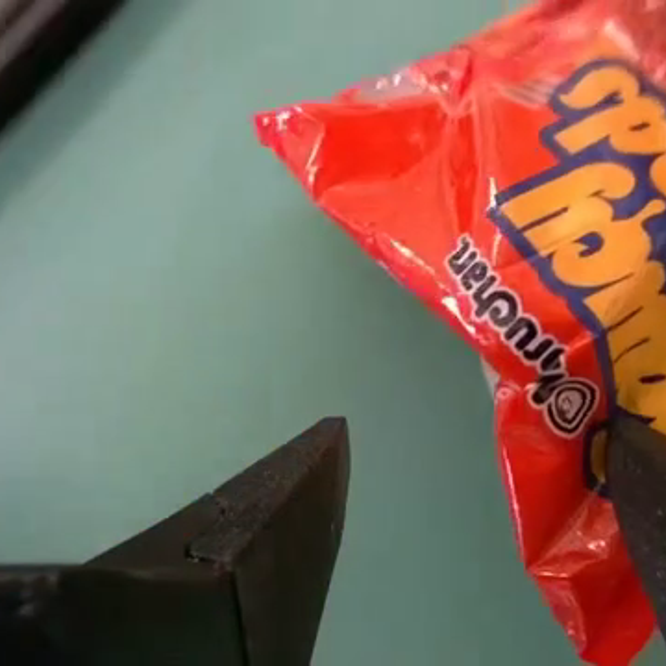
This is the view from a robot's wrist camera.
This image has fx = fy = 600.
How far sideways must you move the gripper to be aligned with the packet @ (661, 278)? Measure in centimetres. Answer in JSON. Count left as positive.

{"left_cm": -3.1}

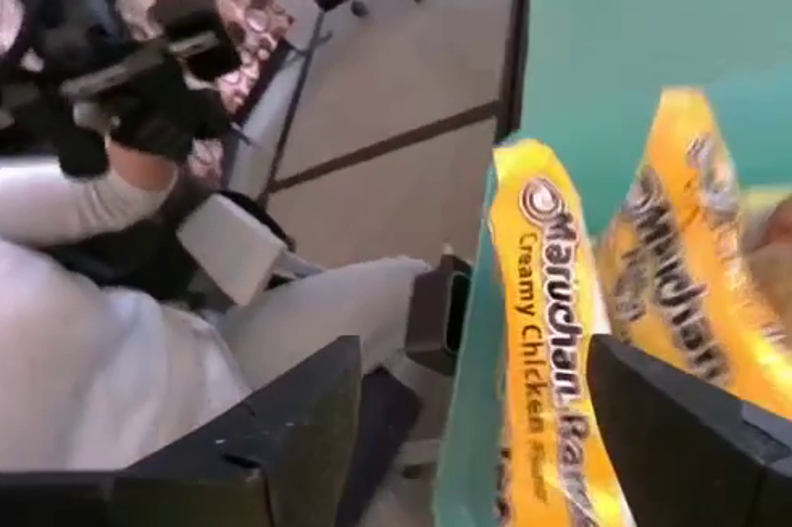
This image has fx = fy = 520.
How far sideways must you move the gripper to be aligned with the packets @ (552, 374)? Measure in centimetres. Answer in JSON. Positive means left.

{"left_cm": -1.8}

